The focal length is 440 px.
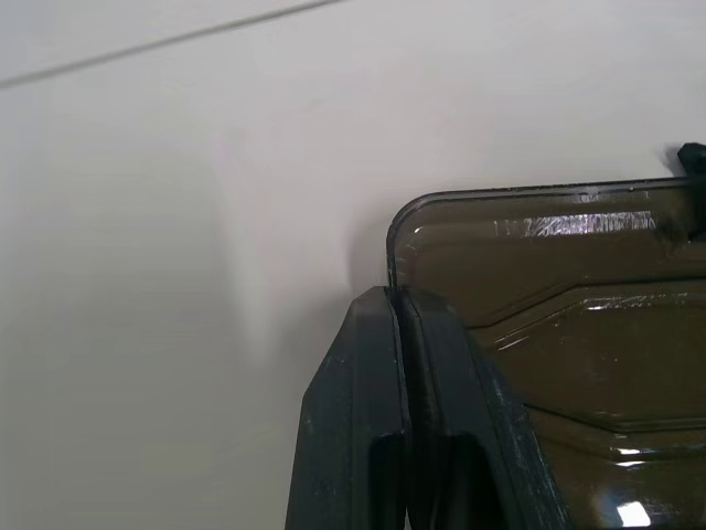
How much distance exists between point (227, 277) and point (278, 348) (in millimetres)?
23

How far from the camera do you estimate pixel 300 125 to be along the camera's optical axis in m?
0.127

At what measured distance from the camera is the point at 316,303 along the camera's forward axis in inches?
4.24

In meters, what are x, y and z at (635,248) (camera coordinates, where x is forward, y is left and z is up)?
(0.114, -0.076, 0.005)

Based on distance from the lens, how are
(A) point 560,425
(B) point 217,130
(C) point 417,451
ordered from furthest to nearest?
(B) point 217,130 > (A) point 560,425 > (C) point 417,451

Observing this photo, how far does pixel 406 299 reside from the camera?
0.268ft

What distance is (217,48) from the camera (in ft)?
0.461

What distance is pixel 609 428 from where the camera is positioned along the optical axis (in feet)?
0.311

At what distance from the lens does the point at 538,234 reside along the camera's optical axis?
112 mm

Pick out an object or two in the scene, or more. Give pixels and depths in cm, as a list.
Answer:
- lid [551,332]: 10.4 cm

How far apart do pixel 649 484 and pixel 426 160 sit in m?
0.090

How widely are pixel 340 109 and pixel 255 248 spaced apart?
0.049m

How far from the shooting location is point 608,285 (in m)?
0.111

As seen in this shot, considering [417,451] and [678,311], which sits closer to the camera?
[417,451]

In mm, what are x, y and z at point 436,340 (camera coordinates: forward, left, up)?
(70, -14, -12)

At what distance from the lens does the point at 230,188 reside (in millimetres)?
119

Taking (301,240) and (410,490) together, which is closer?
(410,490)
